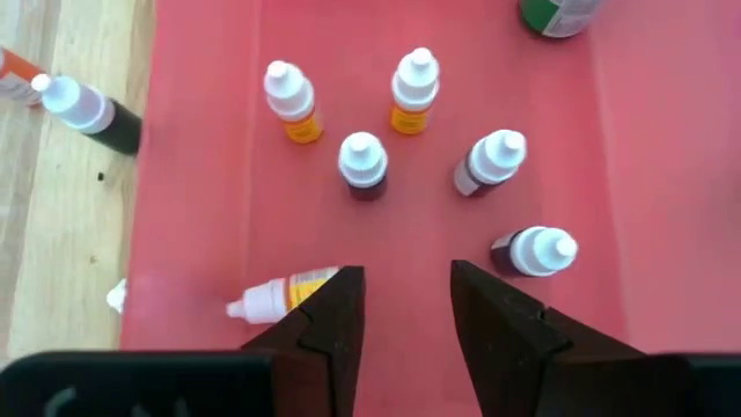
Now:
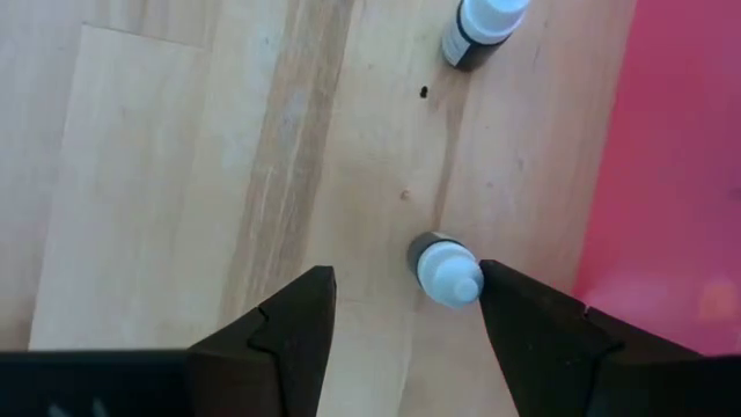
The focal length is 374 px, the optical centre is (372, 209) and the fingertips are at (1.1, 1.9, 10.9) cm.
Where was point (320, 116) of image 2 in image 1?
[19, 212]
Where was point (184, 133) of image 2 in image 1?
out of view
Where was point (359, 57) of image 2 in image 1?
[49, 160]
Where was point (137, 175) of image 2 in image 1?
out of view
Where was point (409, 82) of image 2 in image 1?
[89, 171]
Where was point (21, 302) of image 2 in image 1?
out of view
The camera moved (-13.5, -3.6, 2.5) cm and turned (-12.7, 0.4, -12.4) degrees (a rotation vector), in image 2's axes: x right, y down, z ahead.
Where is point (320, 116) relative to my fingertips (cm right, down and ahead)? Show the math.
In image 1: (19, 212)
Lens distortion: small
Without the rotation = (19, 212) rotated by (12.7, -0.4, 12.4) degrees = (14, 47)
Disparity in x = 14 - 320 = -306 px
Pixels from centre = 14 - 372 = -358 px
Depth = (focal length * move right - pixels from centre * move ahead) / disparity = (374 * (-13.5) - (-358) * 2.5) / (-306) = (-5049 - (-895)) / (-306) = -4154 / (-306) = 13.6 cm
Right of the camera = (x - centre x) * depth / focal length = (320 - 372) * 13.6 / 374 = -1.9 cm
Down from the camera = (y - centre y) * depth / focal length = (116 - 209) * 13.6 / 374 = -3.4 cm
Offset = (right, down, depth) - fingertips = (-1.9, -3.4, 13.6) - (1.1, 1.9, 10.9) = (-3.0, -5.3, 2.7) cm
Between the fingers? no
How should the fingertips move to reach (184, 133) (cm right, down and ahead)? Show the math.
In image 1: out of view, so can't triangulate
Estimated depth ≈ 13.3 cm
Right of the camera = (x - centre x) * depth / focal length = (184 - 372) * 13.3 / 374 = -6.7 cm
Down from the camera = (y - centre y) * depth / focal length = (133 - 209) * 13.3 / 374 = -2.7 cm
Offset = (right, down, depth) - fingertips = (-6.7, -2.7, 13.3) - (1.1, 1.9, 10.9) = (-7.8, -4.6, 2.4) cm
Between the fingers? no
